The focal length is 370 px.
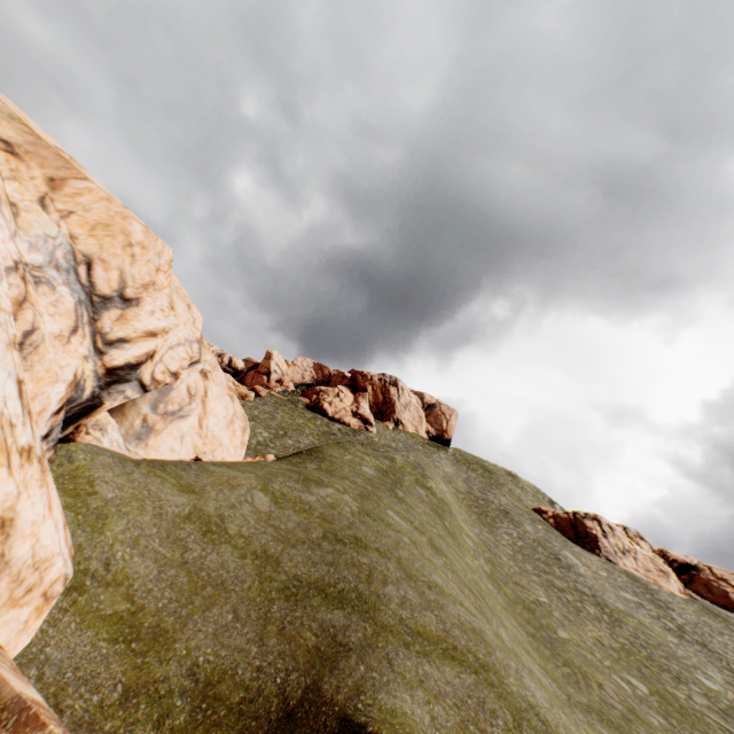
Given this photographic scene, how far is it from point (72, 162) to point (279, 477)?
1303 cm

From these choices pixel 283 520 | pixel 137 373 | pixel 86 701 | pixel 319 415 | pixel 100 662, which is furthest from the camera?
pixel 319 415

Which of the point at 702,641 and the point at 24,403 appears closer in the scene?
the point at 24,403

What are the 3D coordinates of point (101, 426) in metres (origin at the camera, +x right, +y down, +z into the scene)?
(-8.30, 1.85, 11.48)

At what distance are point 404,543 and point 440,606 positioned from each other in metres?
4.27

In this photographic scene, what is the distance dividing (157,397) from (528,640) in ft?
63.6

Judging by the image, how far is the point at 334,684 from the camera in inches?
259

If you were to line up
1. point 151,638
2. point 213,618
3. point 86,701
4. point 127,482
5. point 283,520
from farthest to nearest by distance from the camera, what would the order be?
point 283,520, point 127,482, point 213,618, point 151,638, point 86,701

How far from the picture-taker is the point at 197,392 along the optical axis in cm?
1756

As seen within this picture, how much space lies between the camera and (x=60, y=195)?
10.2 m

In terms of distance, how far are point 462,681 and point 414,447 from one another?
53678 millimetres

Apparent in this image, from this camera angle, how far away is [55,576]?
21.8 feet

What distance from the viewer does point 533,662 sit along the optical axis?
1430 centimetres

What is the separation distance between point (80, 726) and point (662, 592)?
168 ft

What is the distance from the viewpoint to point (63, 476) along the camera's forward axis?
905 cm

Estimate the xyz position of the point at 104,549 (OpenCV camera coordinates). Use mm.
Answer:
(-5779, 4034, 8094)

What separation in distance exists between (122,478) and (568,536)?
178 feet

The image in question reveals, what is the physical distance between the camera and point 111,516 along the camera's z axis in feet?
29.1

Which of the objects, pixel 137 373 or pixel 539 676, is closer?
pixel 137 373

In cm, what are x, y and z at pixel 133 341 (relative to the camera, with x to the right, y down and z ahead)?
(-724, -80, 1139)

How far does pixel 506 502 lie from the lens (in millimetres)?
50625

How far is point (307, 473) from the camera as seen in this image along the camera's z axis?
18281 millimetres

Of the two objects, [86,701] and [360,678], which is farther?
[360,678]
